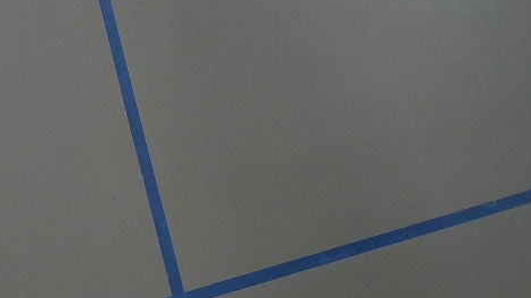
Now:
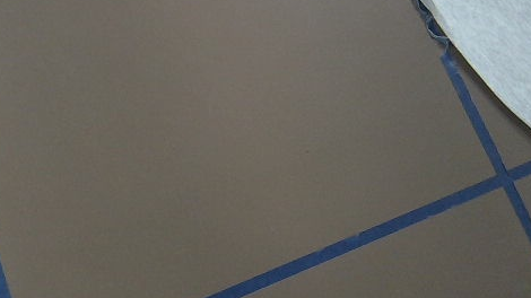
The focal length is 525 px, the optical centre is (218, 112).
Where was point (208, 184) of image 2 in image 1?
[354, 140]
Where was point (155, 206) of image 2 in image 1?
[303, 155]
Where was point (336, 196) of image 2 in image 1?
[476, 163]
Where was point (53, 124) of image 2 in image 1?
[212, 71]
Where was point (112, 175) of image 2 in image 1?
[264, 123]
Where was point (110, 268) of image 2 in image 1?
[259, 207]
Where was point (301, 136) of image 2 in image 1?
[445, 103]
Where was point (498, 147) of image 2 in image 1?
out of view
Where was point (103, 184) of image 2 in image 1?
[255, 130]
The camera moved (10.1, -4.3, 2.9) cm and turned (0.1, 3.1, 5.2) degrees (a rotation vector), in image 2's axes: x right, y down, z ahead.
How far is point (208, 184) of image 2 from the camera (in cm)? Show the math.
In image 1: (354, 140)
Lens distortion: small
Without the rotation = (354, 140) rotated by (-0.1, -3.1, -5.2) degrees = (326, 130)
Parallax in x = 326 - 208 = 118 px
Pixels from centre = 326 - 218 = 108 px
Depth = (focal length * move right - pixels from centre * move ahead) / parallax = (525 * 10.1 - 108 * 2.9) / 118 = (5302.5 - 313.2) / 118 = 4989.3 / 118 = 42.3 cm
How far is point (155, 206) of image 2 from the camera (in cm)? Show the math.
In image 1: (303, 155)
Lens distortion: small
Without the rotation = (303, 155) rotated by (-0.1, -3.1, -5.2) degrees = (278, 149)
Parallax in x = 278 - 155 = 123 px
Pixels from centre = 278 - 218 = 60 px
Depth = (focal length * move right - pixels from centre * move ahead) / parallax = (525 * 10.1 - 60 * 2.9) / 123 = (5302.5 - 174) / 123 = 5128.5 / 123 = 41.7 cm
